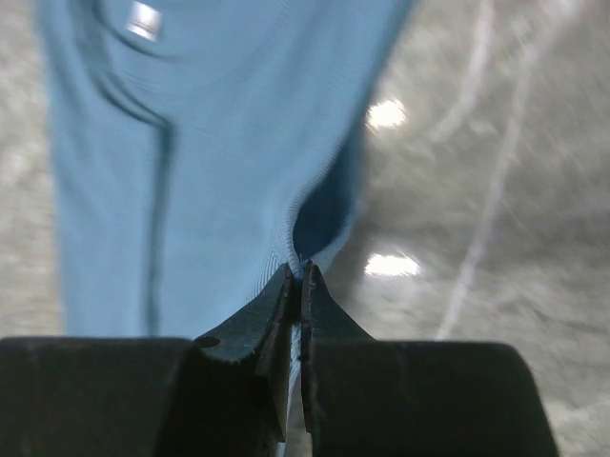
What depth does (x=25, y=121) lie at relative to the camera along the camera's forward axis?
0.280 m

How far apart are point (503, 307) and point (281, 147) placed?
0.137 metres

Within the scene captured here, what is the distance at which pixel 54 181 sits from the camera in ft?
0.932

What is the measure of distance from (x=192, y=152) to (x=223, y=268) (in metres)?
0.074

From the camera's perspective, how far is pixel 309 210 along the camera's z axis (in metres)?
0.191

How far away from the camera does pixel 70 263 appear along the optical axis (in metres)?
0.301

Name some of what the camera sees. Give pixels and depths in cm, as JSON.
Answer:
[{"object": "cloth", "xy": [210, 152], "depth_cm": 22.1}]

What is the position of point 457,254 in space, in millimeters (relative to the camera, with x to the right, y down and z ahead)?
(70, 14, 180)

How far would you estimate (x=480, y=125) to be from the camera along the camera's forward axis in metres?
0.162

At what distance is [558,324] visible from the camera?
170mm

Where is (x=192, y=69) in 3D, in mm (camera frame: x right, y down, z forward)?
(-68, -89, 211)

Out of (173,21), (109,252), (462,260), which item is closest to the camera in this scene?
(462,260)

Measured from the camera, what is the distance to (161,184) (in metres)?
0.241

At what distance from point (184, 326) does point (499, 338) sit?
20.1cm

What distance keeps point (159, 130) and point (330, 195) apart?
0.118m

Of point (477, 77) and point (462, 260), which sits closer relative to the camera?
point (477, 77)

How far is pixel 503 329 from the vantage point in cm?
18.0

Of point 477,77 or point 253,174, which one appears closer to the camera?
point 477,77
